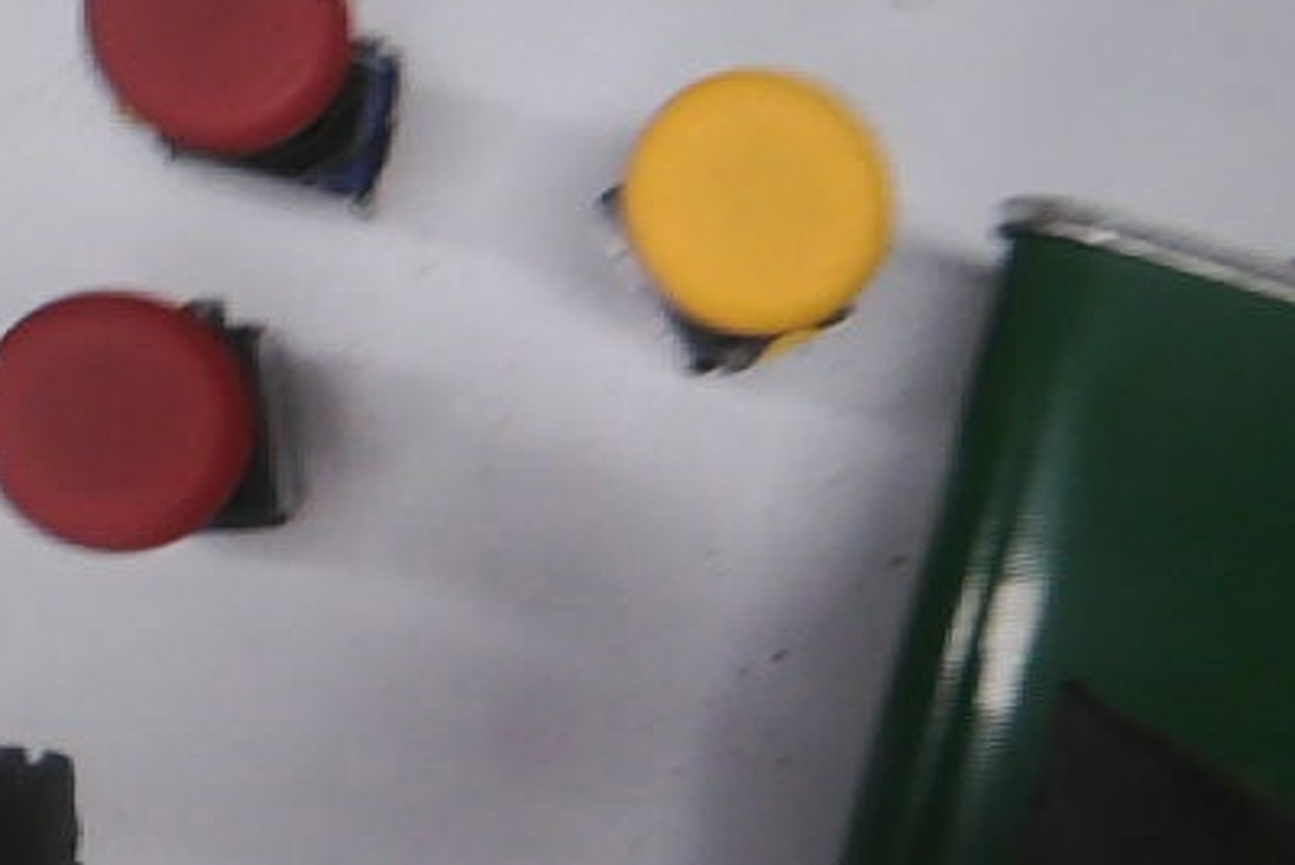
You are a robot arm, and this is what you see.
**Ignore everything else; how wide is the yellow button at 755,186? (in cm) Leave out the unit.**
3.8

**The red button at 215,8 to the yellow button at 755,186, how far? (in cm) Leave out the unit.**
8.0

